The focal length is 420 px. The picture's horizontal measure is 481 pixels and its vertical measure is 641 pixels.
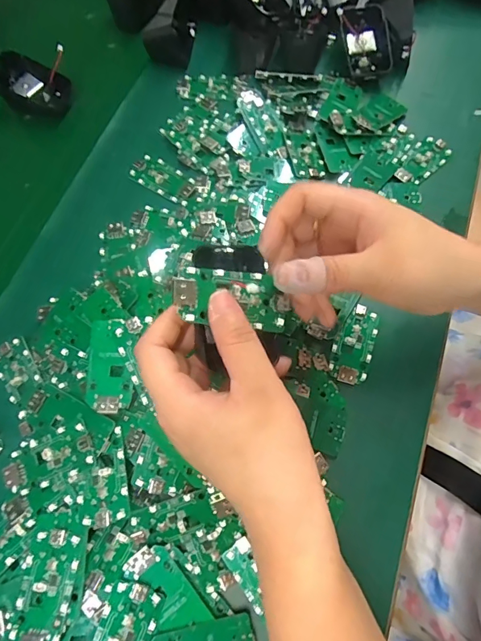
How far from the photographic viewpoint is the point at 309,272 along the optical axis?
8.64 inches

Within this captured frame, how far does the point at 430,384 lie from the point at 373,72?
309 millimetres

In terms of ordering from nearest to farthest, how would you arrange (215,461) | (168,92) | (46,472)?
(215,461)
(46,472)
(168,92)

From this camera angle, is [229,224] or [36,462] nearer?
[36,462]

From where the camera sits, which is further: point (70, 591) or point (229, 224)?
point (229, 224)

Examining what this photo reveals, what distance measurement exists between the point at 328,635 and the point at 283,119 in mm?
390

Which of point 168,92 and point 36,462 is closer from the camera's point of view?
point 36,462

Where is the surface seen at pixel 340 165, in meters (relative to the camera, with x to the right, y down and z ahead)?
(0.092, -0.143, 0.382)

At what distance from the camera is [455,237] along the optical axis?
9.03 inches

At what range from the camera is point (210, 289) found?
0.22m

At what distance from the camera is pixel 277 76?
1.335 feet

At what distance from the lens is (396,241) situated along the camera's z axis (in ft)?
0.72

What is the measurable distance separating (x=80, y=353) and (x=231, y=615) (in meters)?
0.19

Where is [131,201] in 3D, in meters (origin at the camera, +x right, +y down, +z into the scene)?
(-0.098, -0.107, 0.373)

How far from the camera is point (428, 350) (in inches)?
12.93

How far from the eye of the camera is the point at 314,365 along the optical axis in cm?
30.9

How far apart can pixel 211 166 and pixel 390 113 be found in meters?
0.18

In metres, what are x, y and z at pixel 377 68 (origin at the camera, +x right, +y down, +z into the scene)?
(0.137, -0.252, 0.416)

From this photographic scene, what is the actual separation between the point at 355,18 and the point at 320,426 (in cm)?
39.7

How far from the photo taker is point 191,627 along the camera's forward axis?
247 millimetres

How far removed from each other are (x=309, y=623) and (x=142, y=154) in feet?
1.23

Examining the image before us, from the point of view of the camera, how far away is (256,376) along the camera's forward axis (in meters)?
0.19

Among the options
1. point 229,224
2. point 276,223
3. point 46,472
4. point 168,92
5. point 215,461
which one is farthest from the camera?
point 168,92
